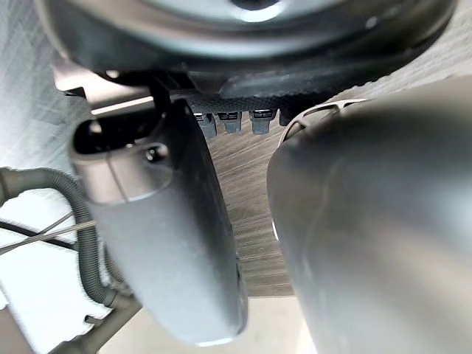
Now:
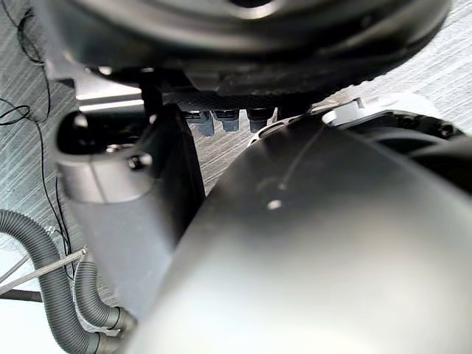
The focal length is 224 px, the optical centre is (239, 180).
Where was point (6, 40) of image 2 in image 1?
hidden
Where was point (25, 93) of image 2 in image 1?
hidden
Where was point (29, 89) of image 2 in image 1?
hidden
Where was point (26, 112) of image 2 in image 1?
hidden
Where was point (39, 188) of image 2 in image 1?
hidden
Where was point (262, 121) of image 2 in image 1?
on the gripper
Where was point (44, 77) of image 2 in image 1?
hidden
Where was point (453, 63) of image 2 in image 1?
out of view
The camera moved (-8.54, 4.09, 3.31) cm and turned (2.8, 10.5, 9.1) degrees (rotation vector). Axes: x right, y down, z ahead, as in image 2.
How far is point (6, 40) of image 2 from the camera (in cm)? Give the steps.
Match in image 1: hidden, so can't triangulate
Depth by eye: about 74.8 cm
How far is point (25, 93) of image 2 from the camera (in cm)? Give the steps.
Match in image 1: hidden, so can't triangulate
Depth by eye: about 79.5 cm
